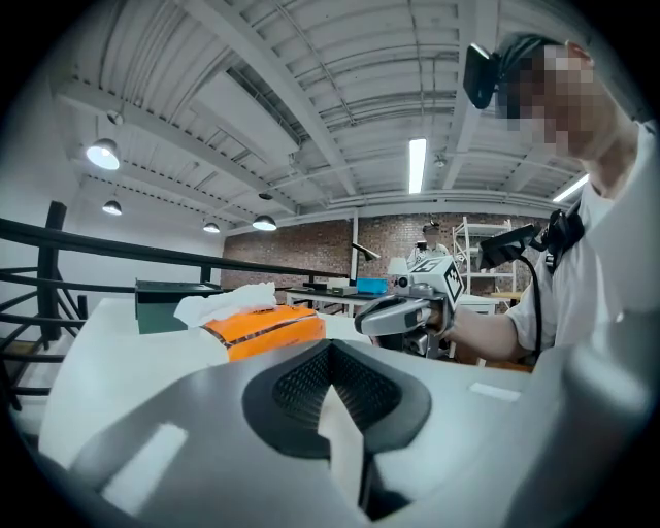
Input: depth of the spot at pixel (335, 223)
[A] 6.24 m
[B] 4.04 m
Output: [B] 4.04 m
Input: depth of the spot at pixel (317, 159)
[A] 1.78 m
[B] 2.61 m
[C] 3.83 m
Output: [B] 2.61 m
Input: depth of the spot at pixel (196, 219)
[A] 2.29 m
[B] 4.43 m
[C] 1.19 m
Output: [B] 4.43 m
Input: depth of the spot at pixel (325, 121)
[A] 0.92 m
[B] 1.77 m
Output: [B] 1.77 m
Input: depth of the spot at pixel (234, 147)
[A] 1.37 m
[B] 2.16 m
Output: [B] 2.16 m
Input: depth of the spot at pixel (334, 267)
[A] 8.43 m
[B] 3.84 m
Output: [B] 3.84 m
